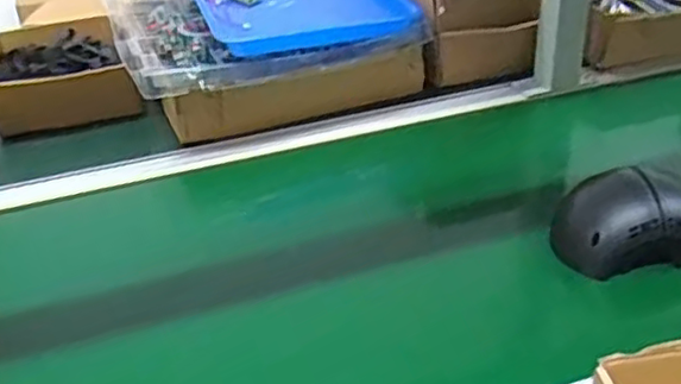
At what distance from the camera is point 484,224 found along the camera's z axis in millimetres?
1013

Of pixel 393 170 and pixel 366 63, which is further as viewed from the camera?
pixel 393 170

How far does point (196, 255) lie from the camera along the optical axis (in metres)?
1.023

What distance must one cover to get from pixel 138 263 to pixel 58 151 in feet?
0.601

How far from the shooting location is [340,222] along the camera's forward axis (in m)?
1.030

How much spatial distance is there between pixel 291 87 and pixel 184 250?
0.302m

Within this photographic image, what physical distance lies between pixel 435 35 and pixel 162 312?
0.533 metres

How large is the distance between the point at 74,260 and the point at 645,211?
0.685m

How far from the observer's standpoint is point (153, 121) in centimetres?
96.7

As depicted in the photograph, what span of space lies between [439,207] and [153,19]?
1.503ft

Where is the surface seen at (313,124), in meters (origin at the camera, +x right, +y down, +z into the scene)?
(-0.035, -0.086, 0.948)

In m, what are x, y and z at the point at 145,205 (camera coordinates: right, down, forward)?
(-0.259, 0.017, 0.974)

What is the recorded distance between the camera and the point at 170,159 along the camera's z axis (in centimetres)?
87.0

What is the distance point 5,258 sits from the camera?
0.893 metres

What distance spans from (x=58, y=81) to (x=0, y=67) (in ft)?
0.325

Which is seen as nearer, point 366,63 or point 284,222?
point 366,63

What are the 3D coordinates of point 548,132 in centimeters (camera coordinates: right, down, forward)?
(26.3, -7.5, 95.6)

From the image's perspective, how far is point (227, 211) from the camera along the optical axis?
1.008 meters

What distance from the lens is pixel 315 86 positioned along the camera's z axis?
865mm

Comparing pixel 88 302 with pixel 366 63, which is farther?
pixel 88 302

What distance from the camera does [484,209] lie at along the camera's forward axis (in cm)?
100.8
